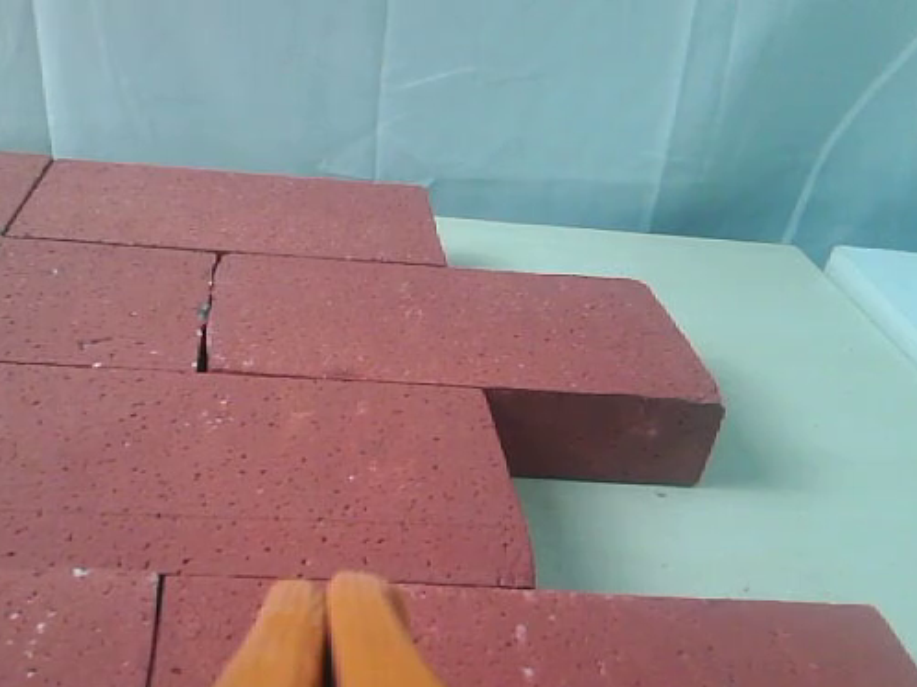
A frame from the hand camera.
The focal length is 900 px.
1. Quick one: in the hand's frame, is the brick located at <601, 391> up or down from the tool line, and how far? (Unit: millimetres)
64 millimetres down
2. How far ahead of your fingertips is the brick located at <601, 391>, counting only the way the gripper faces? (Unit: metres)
0.278 metres
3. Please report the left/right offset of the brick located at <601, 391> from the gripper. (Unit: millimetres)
122 millimetres to the right
